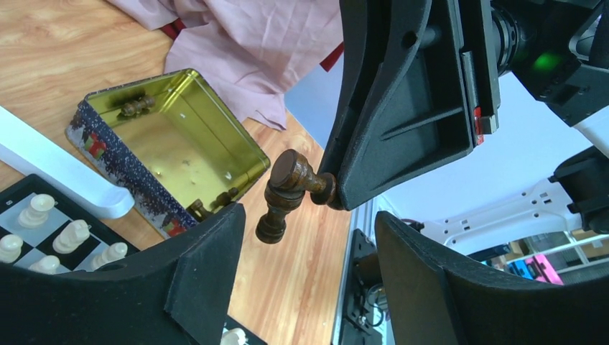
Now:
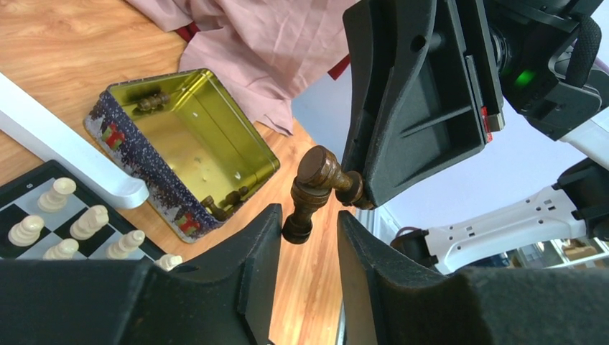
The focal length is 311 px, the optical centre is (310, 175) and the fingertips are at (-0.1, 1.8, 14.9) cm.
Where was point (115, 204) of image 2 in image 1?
[100, 215]
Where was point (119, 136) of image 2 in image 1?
[101, 146]
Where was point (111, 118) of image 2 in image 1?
[91, 128]
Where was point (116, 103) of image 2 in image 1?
[95, 113]
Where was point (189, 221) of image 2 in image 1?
[176, 227]
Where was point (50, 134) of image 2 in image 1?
[28, 149]
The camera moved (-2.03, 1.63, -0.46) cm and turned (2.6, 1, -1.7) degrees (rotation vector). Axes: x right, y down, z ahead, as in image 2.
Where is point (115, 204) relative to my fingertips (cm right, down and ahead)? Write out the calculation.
Match in image 1: (100, 215)
Lens distortion: small
Without the rotation = (100, 215) rotated by (-2.6, -1, 1.7) degrees = (89, 224)
Parallax in x = 89 - 115 = -26 px
Pixels from centre = 89 - 310 = -221 px
Depth = (focal length * move right - pixels from centre * move ahead) / parallax = (311 * (-2.03) - (-221) * (-0.46)) / (-26) = (-631.33 - 101.66) / (-26) = -732.99 / (-26) = 28.2 cm
Right of the camera = (x - centre x) * depth / focal length = (115 - 310) * 28.2 / 311 = -17.7 cm
Down from the camera = (y - centre y) * depth / focal length = (204 - 175) * 28.2 / 311 = 2.6 cm
From the fingertips = (right, down, depth) - fingertips = (-17.7, 2.6, 28.2) - (-0.1, 1.8, 14.9) = (-17.6, 0.8, 13.3) cm
Between the fingers? no
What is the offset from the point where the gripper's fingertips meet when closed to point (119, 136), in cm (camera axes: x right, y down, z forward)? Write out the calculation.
Match in image 1: (101, 146)
Lens distortion: small
Without the rotation = (101, 146) rotated by (-2.6, -1, 1.7) degrees = (95, 154)
Parallax in x = 95 - 119 = -24 px
Pixels from centre = 95 - 310 = -215 px
Depth = (focal length * move right - pixels from centre * move ahead) / parallax = (311 * (-2.03) - (-215) * (-0.46)) / (-24) = (-631.33 - 98.9) / (-24) = -730.23 / (-24) = 30.4 cm
Right of the camera = (x - centre x) * depth / focal length = (119 - 310) * 30.4 / 311 = -18.7 cm
Down from the camera = (y - centre y) * depth / focal length = (136 - 175) * 30.4 / 311 = -3.8 cm
From the fingertips = (right, down, depth) - fingertips = (-18.7, -3.8, 30.4) - (-0.1, 1.8, 14.9) = (-18.6, -5.6, 15.5) cm
Between the fingers? no
